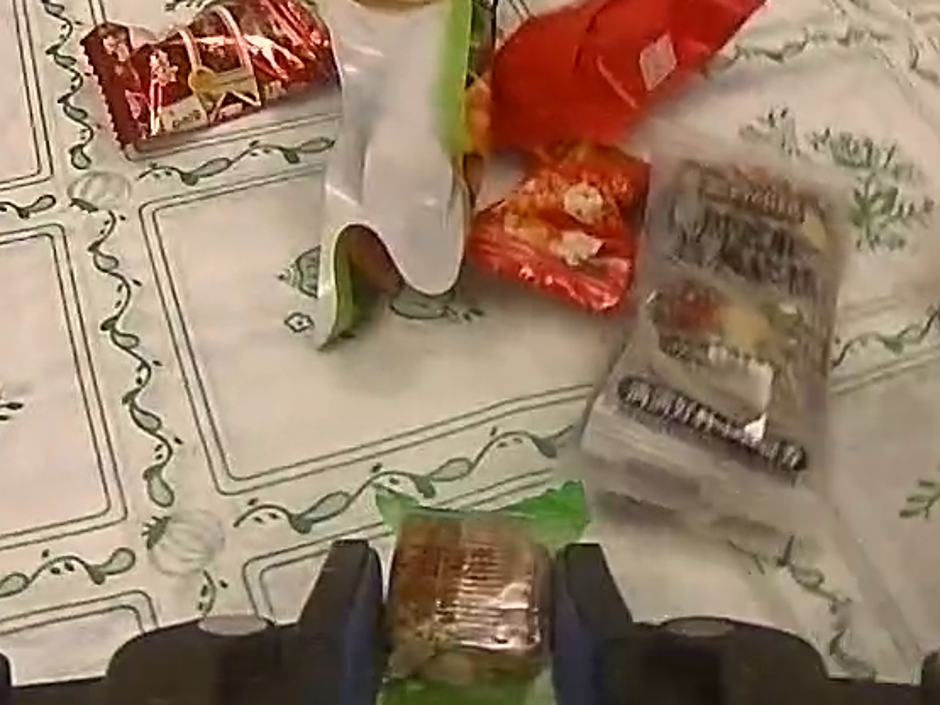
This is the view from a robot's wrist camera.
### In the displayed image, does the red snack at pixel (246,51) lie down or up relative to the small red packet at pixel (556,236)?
up

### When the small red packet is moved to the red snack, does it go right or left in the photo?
left

